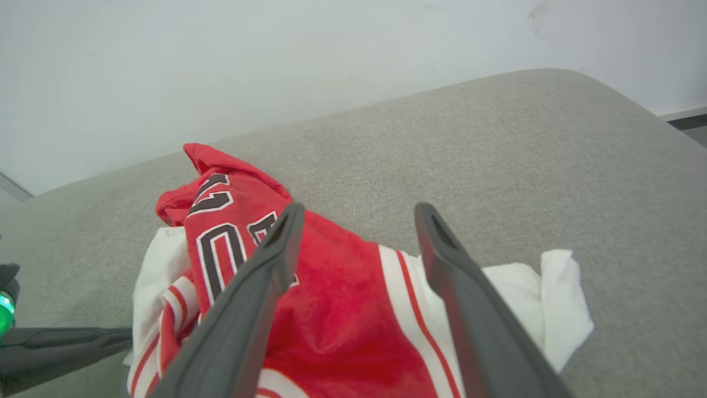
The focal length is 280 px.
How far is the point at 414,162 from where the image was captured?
29.1cm

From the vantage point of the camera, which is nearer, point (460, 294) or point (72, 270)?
point (460, 294)

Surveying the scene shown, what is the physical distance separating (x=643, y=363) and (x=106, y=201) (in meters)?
0.588

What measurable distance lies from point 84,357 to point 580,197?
37.2 cm

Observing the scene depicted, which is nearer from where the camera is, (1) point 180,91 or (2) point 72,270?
(2) point 72,270

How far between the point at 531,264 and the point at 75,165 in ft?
3.415

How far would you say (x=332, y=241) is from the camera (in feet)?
0.674

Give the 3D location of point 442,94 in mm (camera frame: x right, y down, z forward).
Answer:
(129, -152, 402)

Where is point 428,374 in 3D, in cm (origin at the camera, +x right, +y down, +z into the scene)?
(4.1, 9.6, 15.1)

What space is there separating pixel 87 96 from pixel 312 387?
31.29 inches

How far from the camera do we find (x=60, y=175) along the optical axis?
0.750 metres

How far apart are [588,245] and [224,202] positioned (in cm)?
26.5

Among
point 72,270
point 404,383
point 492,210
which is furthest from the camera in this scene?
point 72,270

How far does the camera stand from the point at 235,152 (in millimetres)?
408

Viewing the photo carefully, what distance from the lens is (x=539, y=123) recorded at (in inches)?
11.71

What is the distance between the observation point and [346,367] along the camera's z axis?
0.156 m

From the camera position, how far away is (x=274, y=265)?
0.267ft

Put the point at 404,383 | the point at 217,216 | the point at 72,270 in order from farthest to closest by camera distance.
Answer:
the point at 72,270, the point at 217,216, the point at 404,383

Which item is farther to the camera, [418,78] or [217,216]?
[418,78]

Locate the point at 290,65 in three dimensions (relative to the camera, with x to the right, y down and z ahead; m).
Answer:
(-0.128, -0.271, 0.558)

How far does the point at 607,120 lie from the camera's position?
28.3cm

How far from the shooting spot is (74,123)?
63.7cm

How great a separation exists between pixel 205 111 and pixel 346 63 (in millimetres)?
336
